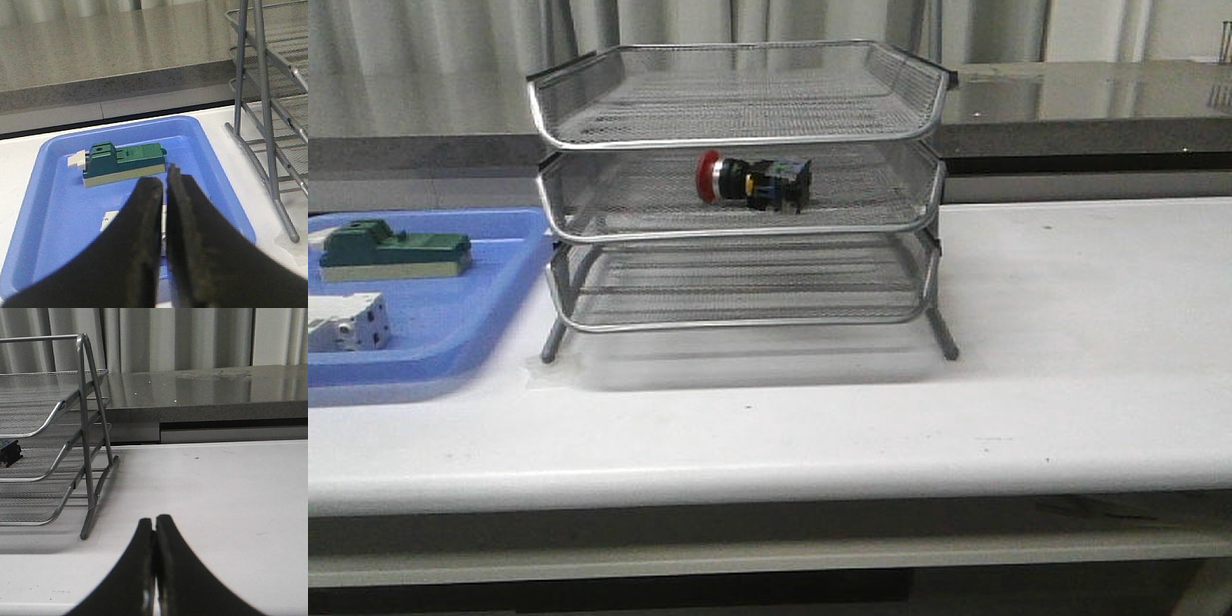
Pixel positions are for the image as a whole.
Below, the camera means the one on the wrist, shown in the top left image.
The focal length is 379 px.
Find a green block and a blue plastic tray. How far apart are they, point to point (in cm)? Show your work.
Green block: at (124, 163), depth ≈ 54.2 cm
Blue plastic tray: at (54, 231), depth ≈ 47.4 cm
Difference across the image ≈ 10.9 cm
Depth difference = 54.2 - 47.4 = 6.8 cm
Straight-line distance = √(difference across the image² + depth difference²) = √(10.9² + 6.8²) = 12.8 cm
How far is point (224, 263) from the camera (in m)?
0.071
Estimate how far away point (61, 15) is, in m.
1.222
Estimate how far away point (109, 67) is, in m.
0.743
